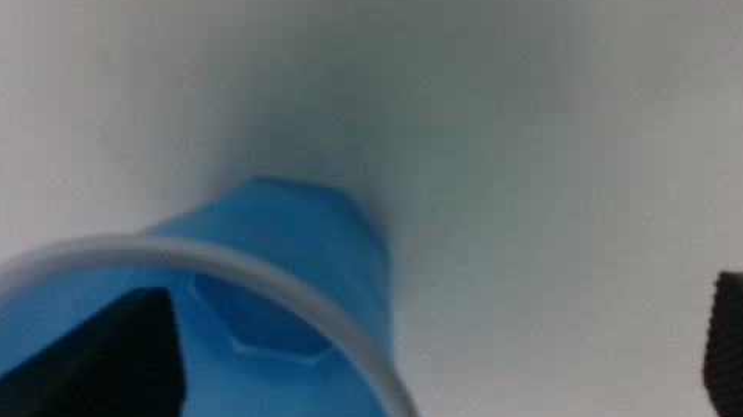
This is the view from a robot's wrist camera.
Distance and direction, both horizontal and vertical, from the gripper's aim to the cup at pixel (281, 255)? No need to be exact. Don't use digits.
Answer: Left by three centimetres, up by zero centimetres
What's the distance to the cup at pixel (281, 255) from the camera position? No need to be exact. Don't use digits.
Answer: Fifteen centimetres
